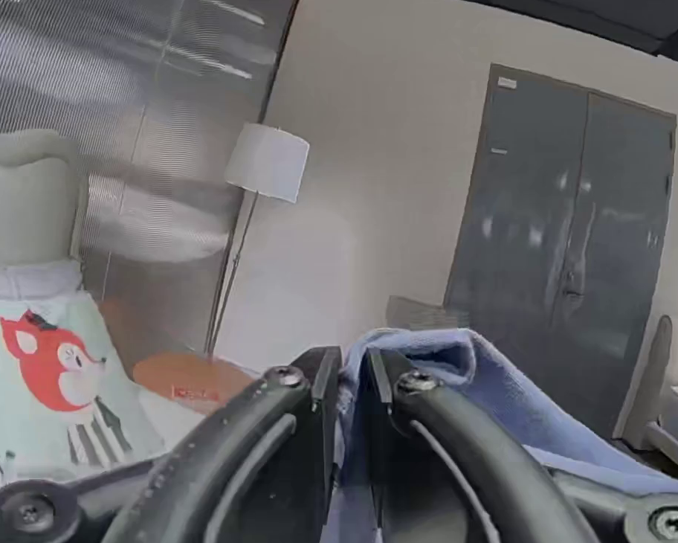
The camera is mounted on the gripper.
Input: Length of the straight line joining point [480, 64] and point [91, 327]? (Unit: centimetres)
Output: My estimate is 257.2 centimetres.
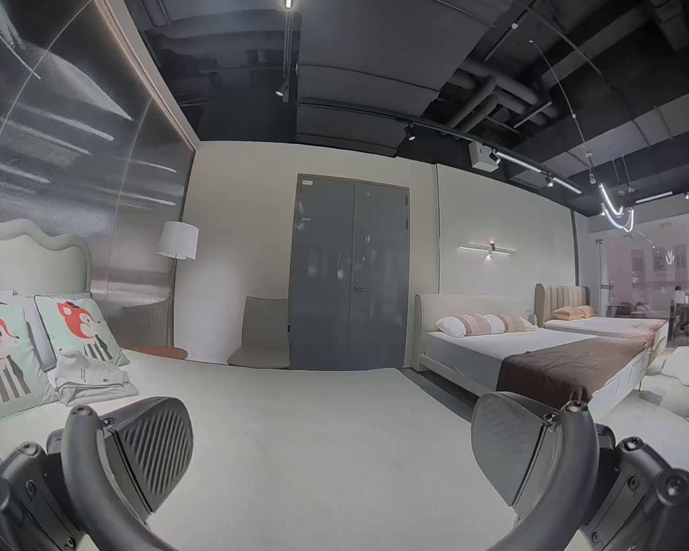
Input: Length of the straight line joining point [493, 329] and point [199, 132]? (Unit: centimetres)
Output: My estimate is 446.3 centimetres.
